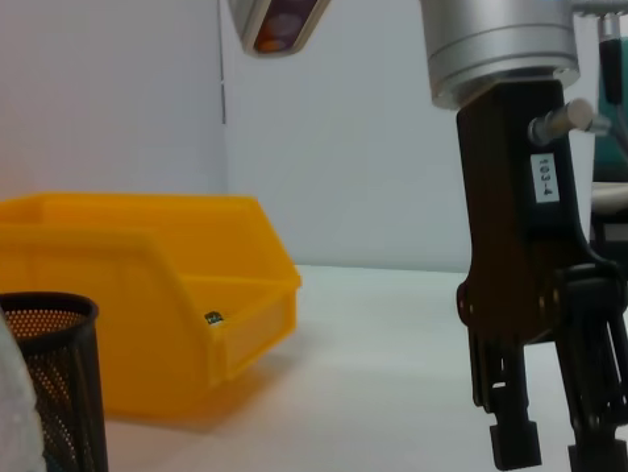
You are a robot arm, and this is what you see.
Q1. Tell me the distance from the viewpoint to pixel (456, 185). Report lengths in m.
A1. 0.853 m

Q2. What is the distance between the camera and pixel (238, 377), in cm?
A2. 56.2 cm

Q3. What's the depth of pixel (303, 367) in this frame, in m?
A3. 0.580 m

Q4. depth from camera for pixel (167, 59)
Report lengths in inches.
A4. 31.7 in

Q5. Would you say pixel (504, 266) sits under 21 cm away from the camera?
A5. nope

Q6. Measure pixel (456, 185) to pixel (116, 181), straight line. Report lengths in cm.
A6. 35.0 cm

